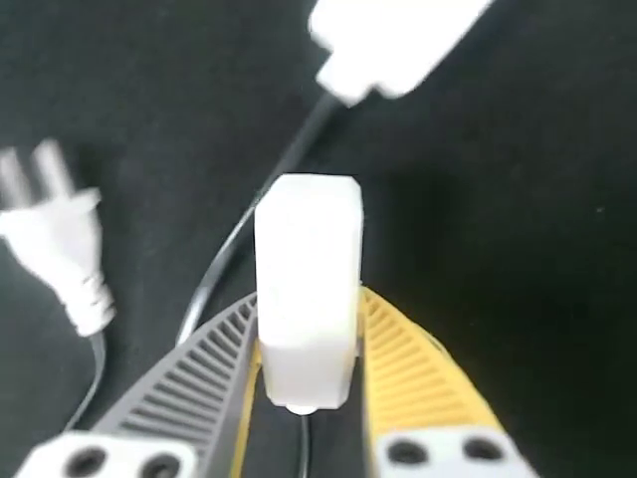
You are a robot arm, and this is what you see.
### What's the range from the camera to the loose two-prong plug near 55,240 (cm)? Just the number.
12.2

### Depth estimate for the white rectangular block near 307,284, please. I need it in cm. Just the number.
9.3

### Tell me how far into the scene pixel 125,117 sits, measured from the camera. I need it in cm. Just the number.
13.2

